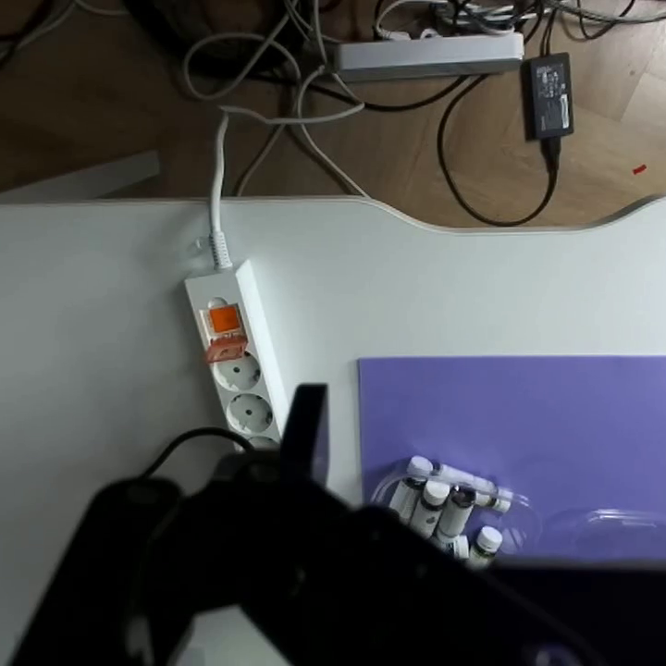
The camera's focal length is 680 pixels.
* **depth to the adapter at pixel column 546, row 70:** 115 centimetres.
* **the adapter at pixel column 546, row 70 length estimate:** 13 centimetres.
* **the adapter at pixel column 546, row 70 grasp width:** 8 centimetres.
